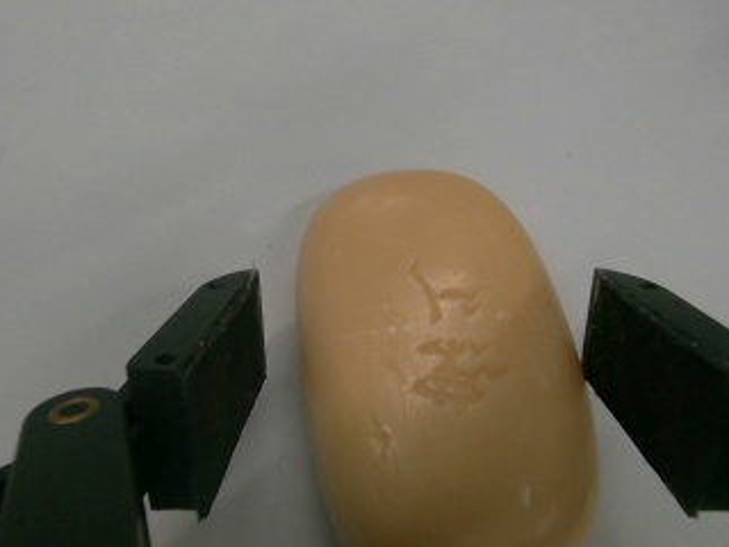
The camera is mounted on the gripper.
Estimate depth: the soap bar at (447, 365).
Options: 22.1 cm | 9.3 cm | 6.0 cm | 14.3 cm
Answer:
9.3 cm
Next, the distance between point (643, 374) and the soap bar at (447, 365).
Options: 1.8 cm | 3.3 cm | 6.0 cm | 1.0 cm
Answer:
3.3 cm
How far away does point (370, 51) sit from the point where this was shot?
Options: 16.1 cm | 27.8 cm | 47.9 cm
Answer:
16.1 cm
